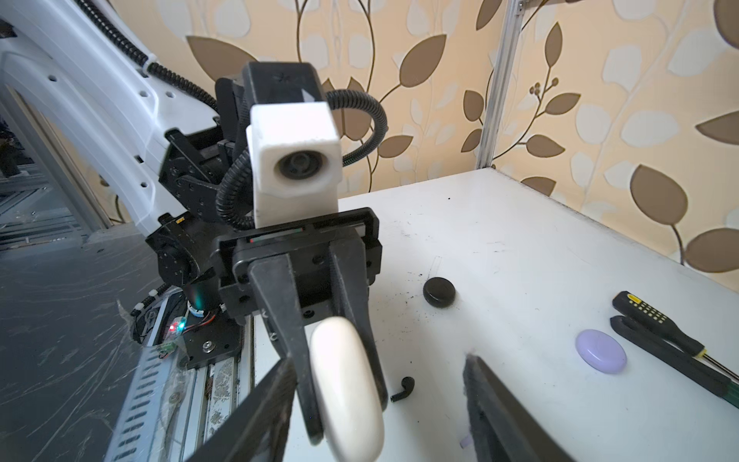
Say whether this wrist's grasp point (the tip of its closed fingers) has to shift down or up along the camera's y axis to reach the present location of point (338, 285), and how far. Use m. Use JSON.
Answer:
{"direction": "up", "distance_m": 0.019}

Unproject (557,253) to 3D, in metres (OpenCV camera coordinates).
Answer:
(0.335, 0.053, 0.488)

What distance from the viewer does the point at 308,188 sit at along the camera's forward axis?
116 mm

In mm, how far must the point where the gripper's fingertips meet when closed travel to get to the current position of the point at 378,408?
17

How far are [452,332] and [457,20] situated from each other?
67.9cm

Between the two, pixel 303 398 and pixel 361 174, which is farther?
pixel 361 174

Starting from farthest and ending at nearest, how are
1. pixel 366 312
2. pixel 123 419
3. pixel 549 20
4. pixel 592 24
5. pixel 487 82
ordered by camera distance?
pixel 487 82 > pixel 549 20 > pixel 592 24 > pixel 123 419 > pixel 366 312

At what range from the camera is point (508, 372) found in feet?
1.032

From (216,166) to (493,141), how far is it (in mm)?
810

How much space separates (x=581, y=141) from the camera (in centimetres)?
60.3

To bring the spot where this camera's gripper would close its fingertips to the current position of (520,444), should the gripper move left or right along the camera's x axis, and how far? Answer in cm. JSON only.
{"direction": "right", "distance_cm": 3.3}

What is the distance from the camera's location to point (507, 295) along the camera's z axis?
409 millimetres

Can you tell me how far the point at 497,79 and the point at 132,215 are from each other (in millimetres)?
859

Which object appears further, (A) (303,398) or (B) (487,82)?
(B) (487,82)

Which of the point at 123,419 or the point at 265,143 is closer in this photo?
the point at 265,143

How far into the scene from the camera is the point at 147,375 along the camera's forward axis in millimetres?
309

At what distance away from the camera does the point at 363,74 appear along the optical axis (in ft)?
2.012

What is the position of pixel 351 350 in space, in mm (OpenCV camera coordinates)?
(-11, 50, 109)

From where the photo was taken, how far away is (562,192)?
663 millimetres

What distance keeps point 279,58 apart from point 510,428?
642 millimetres

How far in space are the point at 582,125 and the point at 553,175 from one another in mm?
127

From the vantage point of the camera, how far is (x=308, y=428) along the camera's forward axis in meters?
0.108

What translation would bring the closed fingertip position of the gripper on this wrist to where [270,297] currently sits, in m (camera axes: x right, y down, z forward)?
(-0.052, -0.016, 0.034)

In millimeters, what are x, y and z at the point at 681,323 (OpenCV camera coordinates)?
(427, 132, 366)

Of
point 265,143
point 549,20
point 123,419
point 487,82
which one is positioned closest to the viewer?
point 265,143

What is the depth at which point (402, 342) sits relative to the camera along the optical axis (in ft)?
1.138

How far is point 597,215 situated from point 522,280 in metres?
0.331
